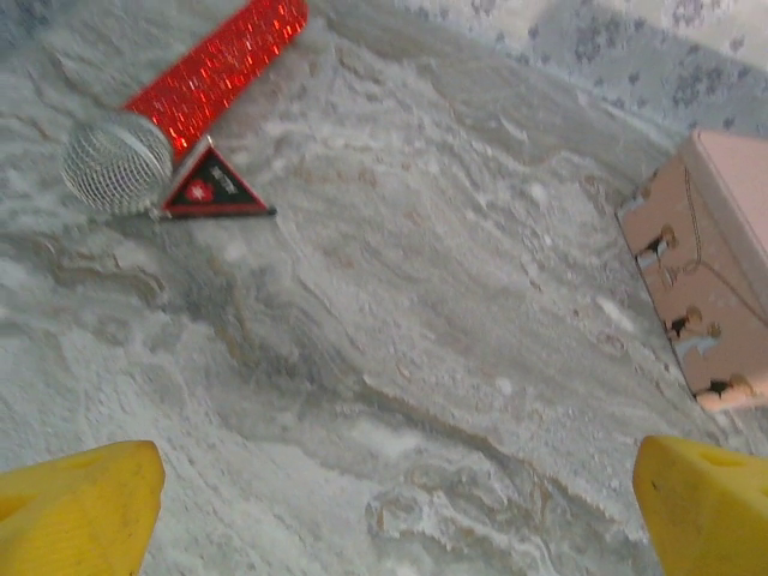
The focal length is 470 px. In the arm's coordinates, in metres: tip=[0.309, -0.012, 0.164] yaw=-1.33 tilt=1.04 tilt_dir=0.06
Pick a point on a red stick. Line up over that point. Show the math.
Red stick: at (216, 71)
Going straight down, the gripper lands at: (299, 533)
Gap right in the image ≈ -0.085 m
Gap up in the image ≈ 0.250 m
Image right, in the arm's axes = (cos(yaw), sin(yaw)) = (cos(-1.33), sin(-1.33)) = (0.238, -0.971)
Image up, in the arm's axes = (-sin(yaw), cos(yaw)) = (0.971, 0.238)
Move = gap right * image right + gap up * image up = -0.085 * (0.238, -0.971) + 0.250 * (0.971, 0.238) = (0.223, 0.142) m
Goal = tip + move = (0.309, -0.012) + (0.223, 0.142) = (0.532, 0.130) m
Distance to move = sqrt(0.223^2 + 0.142^2) = 0.264 m
Lined up before the move (within 0.02 m)? 0.264 >= 0.02, so no
